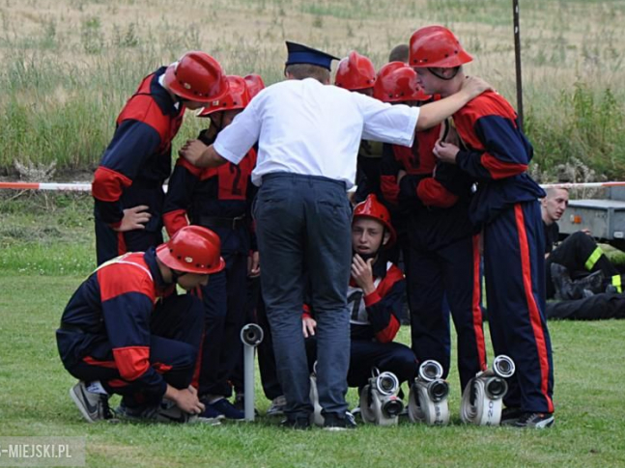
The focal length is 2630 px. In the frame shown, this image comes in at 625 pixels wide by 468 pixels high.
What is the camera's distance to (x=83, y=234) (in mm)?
32808

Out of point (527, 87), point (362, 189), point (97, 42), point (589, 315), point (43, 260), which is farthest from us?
point (97, 42)

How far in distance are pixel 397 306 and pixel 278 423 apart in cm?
103

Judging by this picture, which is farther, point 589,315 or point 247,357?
point 589,315

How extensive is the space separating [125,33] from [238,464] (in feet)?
173

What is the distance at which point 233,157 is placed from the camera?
1413 cm

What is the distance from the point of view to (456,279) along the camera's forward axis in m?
14.9

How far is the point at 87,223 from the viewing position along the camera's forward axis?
1325 inches

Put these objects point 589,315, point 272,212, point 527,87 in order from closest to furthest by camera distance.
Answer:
point 272,212 < point 589,315 < point 527,87

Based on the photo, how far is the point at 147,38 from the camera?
6190 centimetres

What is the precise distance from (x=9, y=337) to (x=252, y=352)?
21.5 feet

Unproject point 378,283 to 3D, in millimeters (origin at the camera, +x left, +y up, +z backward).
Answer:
(-374, -281, -14969)

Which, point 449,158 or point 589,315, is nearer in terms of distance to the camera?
point 449,158

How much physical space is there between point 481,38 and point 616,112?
34009 millimetres

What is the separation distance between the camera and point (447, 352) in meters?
15.3

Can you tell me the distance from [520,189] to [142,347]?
2312 millimetres

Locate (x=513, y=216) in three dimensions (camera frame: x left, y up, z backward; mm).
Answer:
(-1090, 94, -14260)

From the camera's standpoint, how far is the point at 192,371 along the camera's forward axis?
47.1 feet

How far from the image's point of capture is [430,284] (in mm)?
15103

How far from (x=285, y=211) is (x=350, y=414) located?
50.4 inches

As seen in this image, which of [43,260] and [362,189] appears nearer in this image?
[362,189]

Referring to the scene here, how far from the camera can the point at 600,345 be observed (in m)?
21.6

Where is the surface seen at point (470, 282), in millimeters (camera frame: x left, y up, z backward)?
(-896, -273, -14876)
